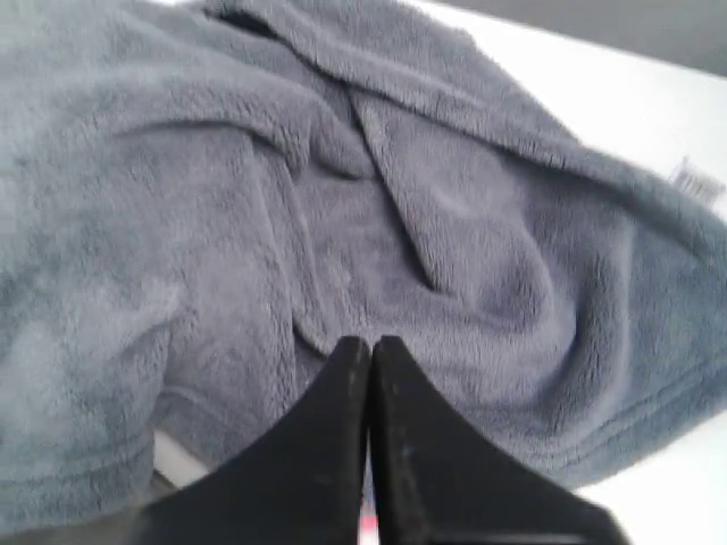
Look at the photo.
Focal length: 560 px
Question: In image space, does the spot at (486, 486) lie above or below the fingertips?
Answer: below

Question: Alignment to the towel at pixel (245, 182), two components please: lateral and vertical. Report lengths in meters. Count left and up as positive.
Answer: 0.048, 0.020

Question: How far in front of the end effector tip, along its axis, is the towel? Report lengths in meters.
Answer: 0.124

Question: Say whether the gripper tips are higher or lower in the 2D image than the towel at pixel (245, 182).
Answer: lower

